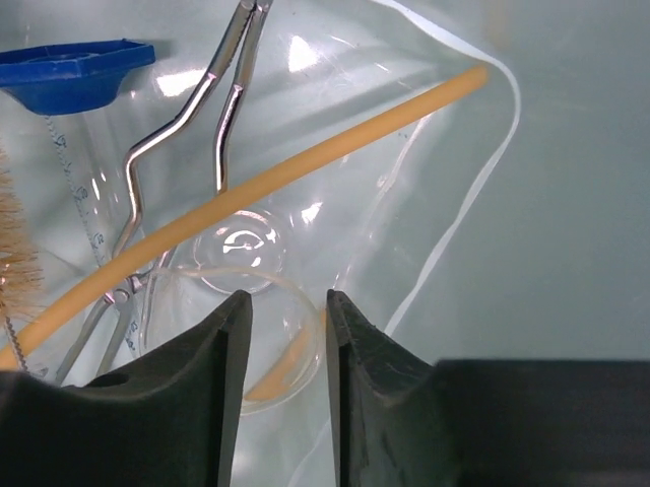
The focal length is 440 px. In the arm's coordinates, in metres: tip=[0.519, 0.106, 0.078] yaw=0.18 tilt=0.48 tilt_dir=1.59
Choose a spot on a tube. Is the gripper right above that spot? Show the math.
Tube: at (471, 80)
Where the gripper would land: (281, 243)
Error right in the picture ≈ 0.065 m
Error up in the picture ≈ 0.068 m
Picture right, in the arm's axes = (cos(yaw), sin(yaw)) = (cos(0.18), sin(0.18)) = (0.984, 0.179)
Picture up, in the arm's axes = (-sin(yaw), cos(yaw)) = (-0.179, 0.984)
Move = error right × picture right + error up × picture up = 0.065 × (0.984, 0.179) + 0.068 × (-0.179, 0.984) = (0.052, 0.079) m
Goal = tip + move = (0.519, 0.106) + (0.052, 0.079) = (0.571, 0.185) m
Length of the move = √(0.052² + 0.079²) = 0.095 m
Lined up (within 0.02 m)? 0.095 ≥ 0.02, so no
